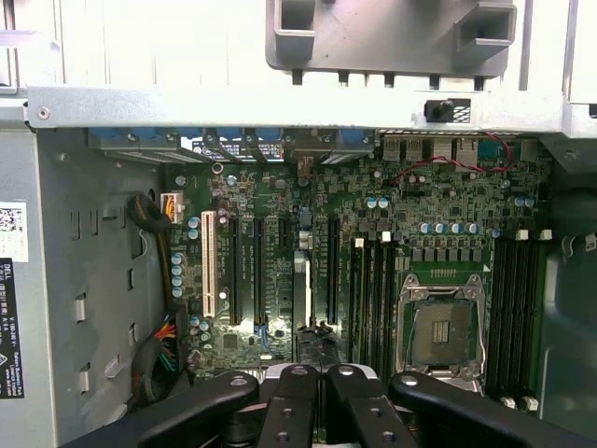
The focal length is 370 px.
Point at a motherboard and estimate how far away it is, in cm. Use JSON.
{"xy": [371, 247], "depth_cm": 30.6}
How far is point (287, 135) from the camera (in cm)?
19.1
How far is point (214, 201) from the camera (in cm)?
30.1
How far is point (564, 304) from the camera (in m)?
0.30
